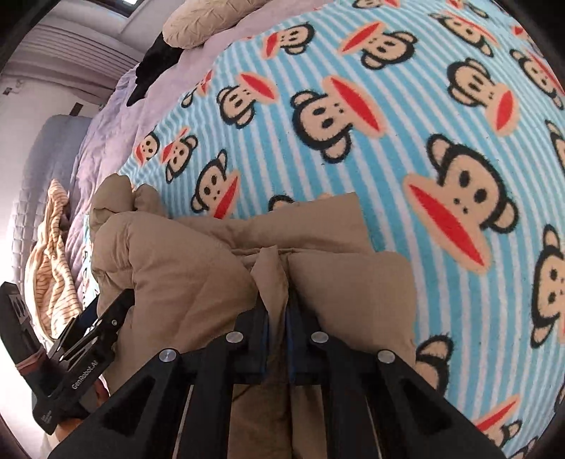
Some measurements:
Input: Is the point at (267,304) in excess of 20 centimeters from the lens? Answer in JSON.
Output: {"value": false}
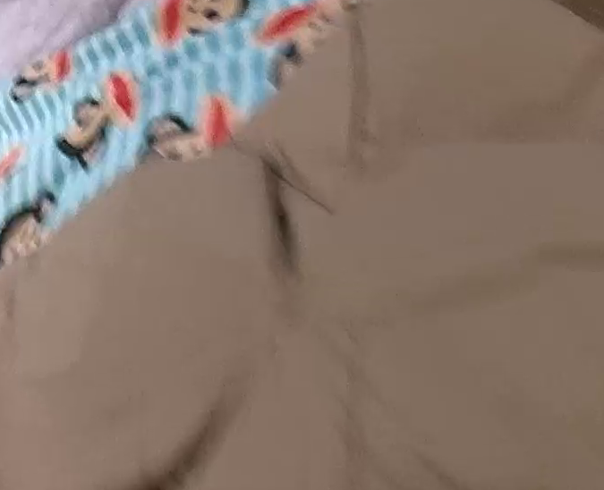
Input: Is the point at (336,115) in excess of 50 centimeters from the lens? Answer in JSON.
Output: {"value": false}
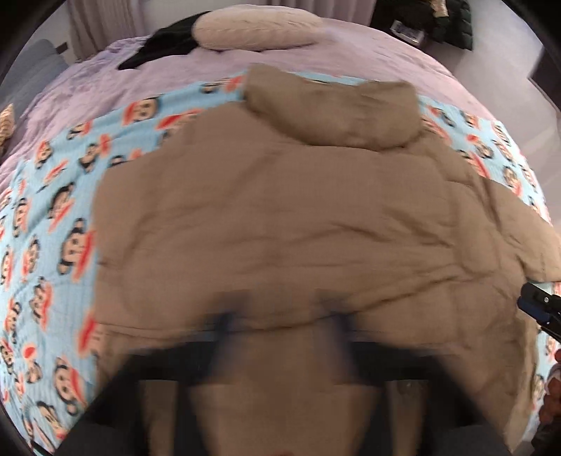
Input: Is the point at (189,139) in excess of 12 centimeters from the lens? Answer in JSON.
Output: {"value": true}
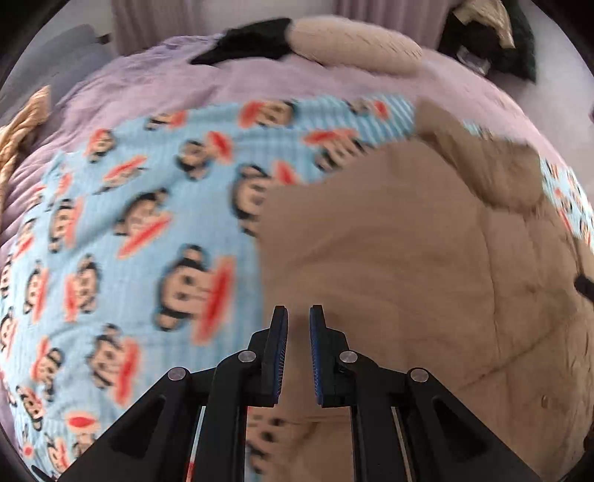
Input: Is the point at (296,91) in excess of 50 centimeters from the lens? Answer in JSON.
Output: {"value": false}
